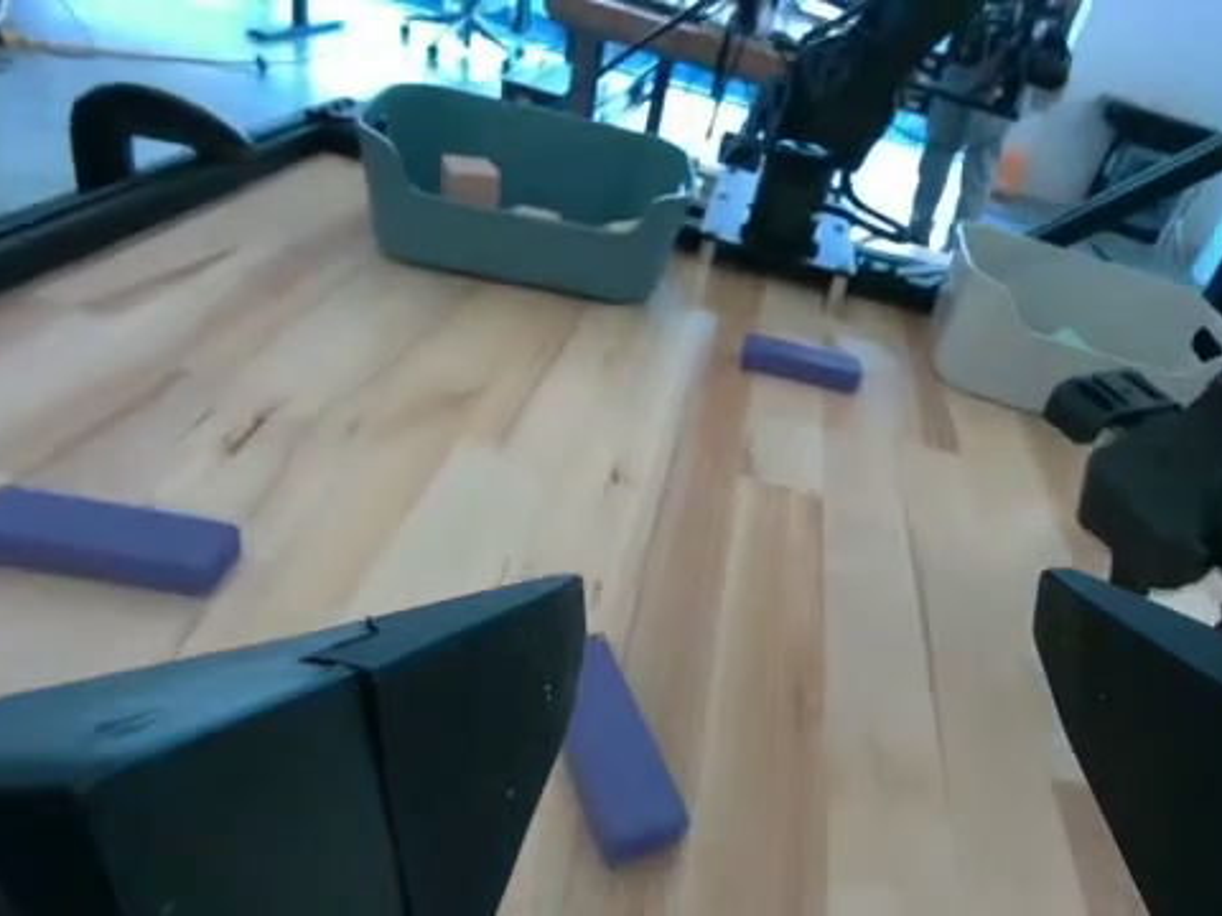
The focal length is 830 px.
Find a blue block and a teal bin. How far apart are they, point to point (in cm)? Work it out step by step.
Blue block: pixel (44, 533), depth ≈ 26.3 cm
Teal bin: pixel (586, 169), depth ≈ 59.8 cm
Difference across the image ≈ 26.4 cm
Depth difference = 59.8 − 26.3 = 33.5 cm
Total distance = √(difference across the image² + depth difference²) = √(26.4² + 33.5²) = 42.7 cm
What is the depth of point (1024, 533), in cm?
44.0
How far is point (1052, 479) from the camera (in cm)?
49.7
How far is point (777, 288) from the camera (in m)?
0.635
